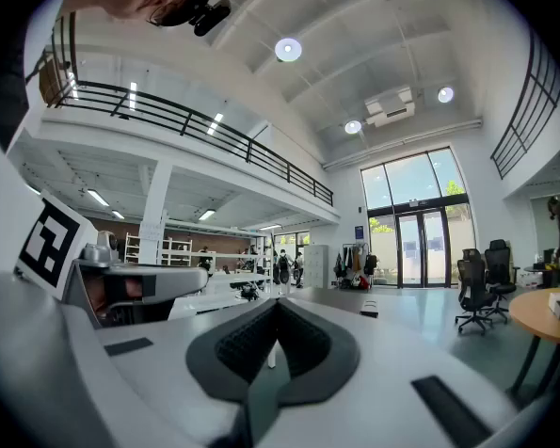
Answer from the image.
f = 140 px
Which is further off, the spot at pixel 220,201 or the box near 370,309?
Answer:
the spot at pixel 220,201
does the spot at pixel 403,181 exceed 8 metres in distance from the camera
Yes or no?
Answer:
no
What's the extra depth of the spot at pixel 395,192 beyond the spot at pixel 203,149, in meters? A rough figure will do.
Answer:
about 2.3 metres
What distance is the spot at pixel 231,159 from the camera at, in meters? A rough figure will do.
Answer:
about 2.4 metres
